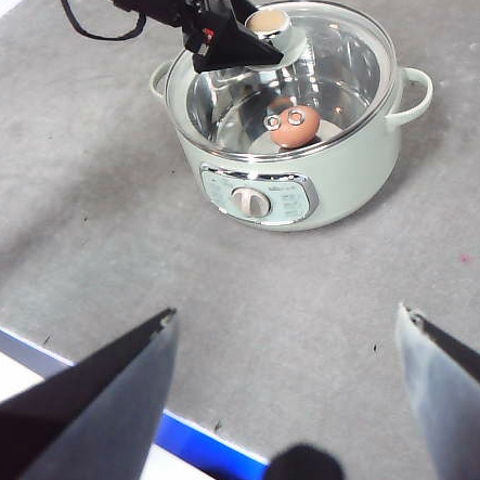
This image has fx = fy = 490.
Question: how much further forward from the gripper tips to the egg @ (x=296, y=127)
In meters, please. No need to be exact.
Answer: 0.42 meters

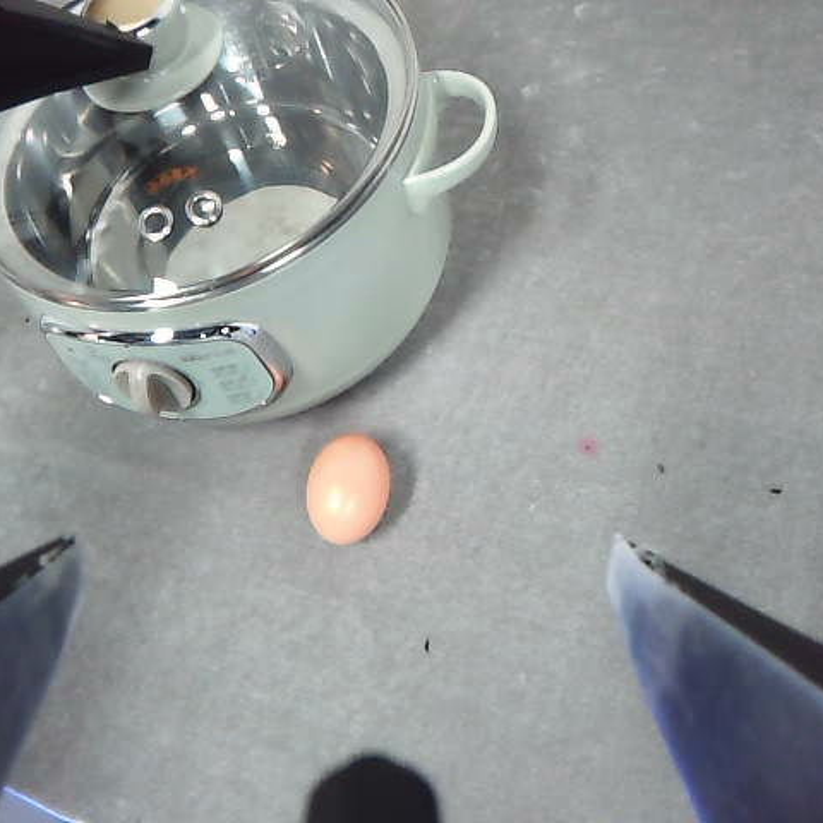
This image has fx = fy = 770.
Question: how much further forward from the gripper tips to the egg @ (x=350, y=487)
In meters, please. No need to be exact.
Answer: 0.23 meters

